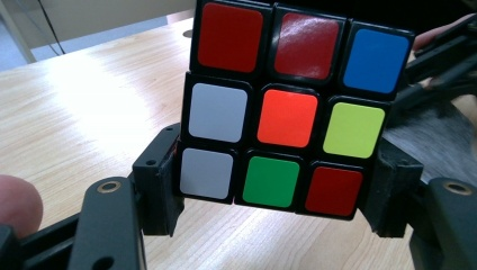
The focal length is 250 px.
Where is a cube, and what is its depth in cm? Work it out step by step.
Location: (287, 113)
Edges: (261, 114), (313, 123)
Apparent span = sqrt((313 - 261)**2 + (123 - 114)**2) = 53 px
Actual span ~ 1.7 cm
Depth = focal length * actual span / apparent span = 250 * 1.7 / 53 = 8.0 cm
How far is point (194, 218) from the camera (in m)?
0.18
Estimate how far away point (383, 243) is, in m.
0.16
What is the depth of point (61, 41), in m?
1.25
